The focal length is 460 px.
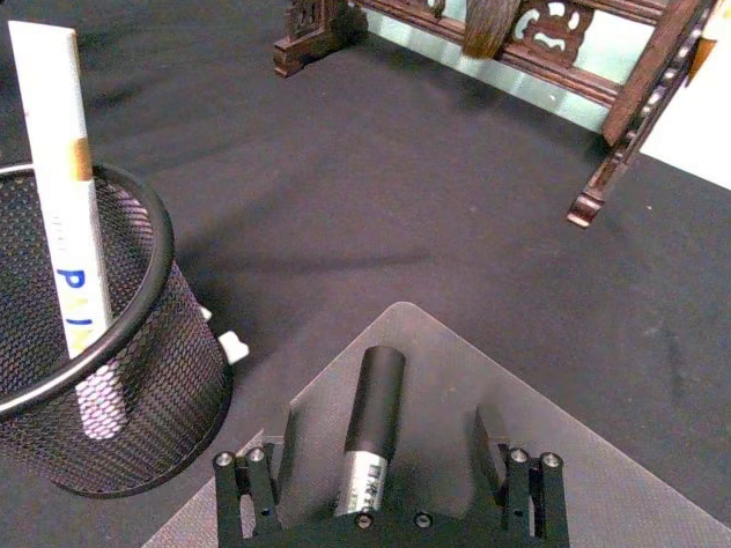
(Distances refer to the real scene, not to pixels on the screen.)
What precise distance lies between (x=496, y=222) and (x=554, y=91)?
5.64 inches

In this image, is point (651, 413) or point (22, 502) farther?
point (651, 413)

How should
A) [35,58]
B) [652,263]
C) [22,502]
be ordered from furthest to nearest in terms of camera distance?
[652,263] → [22,502] → [35,58]

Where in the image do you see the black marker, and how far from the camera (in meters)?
(376, 401), 0.185 meters

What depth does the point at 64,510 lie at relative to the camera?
172mm

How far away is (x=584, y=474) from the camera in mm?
186

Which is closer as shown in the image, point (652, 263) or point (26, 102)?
point (26, 102)

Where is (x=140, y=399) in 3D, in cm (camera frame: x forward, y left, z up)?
(13.9, 6.9, -3.9)

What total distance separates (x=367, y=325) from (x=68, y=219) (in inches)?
5.32

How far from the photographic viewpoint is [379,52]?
15.44 inches

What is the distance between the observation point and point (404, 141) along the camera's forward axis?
1.046 ft

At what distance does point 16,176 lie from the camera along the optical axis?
0.467 ft

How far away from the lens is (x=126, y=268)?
185 mm

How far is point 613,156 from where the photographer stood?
0.828ft

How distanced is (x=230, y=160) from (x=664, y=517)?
0.295 m

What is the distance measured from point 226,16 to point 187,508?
1.371ft

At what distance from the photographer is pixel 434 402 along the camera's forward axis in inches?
7.97

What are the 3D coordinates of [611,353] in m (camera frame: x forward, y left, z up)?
(0.222, -0.120, -0.039)
